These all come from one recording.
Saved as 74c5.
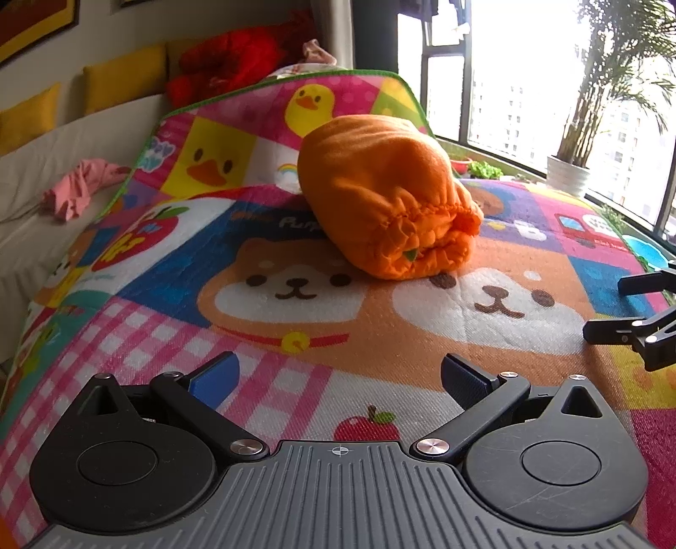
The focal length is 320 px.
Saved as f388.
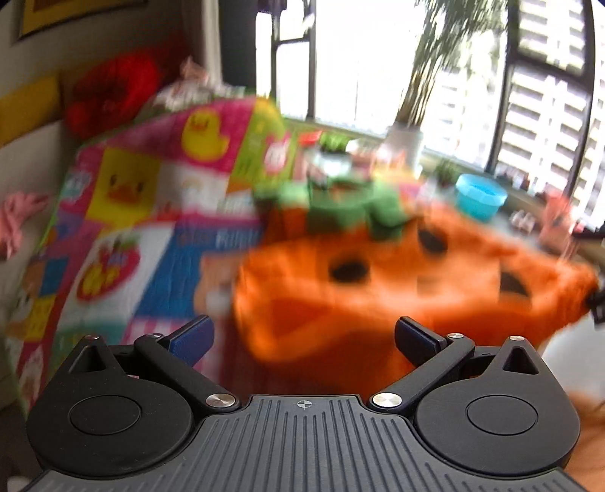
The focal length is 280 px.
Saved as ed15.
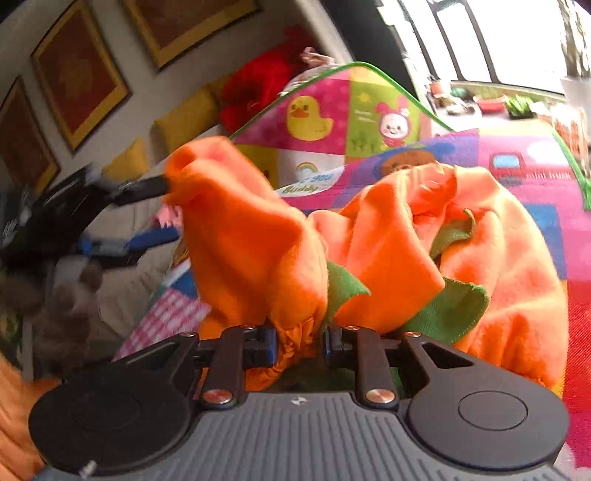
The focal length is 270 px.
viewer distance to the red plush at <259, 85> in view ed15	1009 mm
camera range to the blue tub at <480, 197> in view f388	1544 mm
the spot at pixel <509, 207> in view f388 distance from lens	1633 mm
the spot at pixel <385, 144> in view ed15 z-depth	642 mm
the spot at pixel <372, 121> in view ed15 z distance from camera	619 mm
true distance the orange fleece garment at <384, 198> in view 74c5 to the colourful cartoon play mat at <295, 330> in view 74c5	105 mm
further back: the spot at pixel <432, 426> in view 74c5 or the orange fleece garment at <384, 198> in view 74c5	the orange fleece garment at <384, 198> in view 74c5
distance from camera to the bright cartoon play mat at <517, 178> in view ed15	230 mm
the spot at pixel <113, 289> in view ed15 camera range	969 mm
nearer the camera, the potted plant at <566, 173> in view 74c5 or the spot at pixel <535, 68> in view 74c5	the potted plant at <566, 173> in view 74c5
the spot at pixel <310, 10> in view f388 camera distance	2194 mm
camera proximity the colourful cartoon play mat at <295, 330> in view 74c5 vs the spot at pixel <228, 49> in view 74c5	the colourful cartoon play mat at <295, 330> in view 74c5
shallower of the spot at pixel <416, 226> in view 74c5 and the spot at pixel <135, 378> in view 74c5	the spot at pixel <135, 378> in view 74c5
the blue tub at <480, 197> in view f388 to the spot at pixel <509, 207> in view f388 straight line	365 mm
